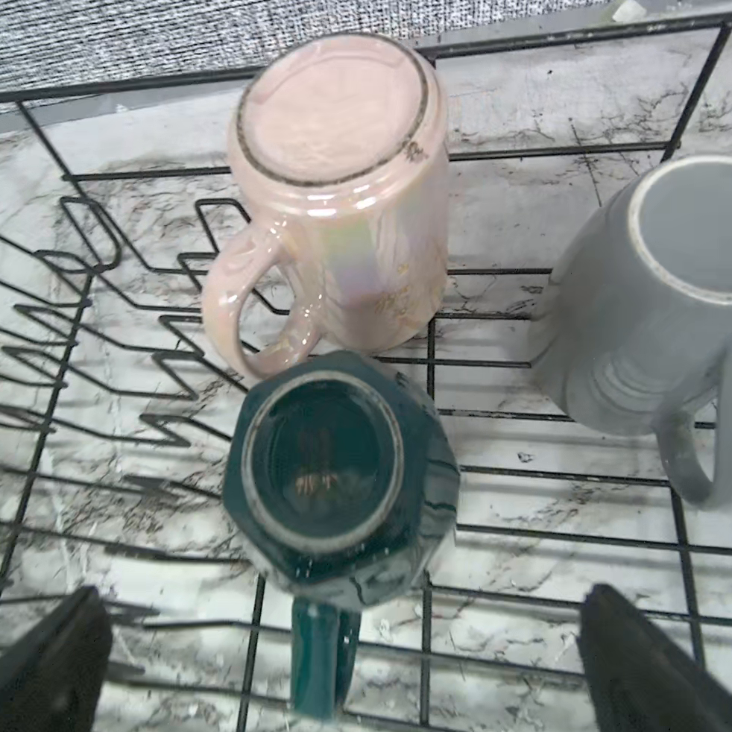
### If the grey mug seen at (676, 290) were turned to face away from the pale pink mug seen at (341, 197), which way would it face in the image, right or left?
right

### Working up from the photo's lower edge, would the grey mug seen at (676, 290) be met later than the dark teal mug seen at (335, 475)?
yes

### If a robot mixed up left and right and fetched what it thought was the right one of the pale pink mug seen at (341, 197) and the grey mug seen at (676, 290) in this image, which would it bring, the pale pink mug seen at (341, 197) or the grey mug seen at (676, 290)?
the pale pink mug

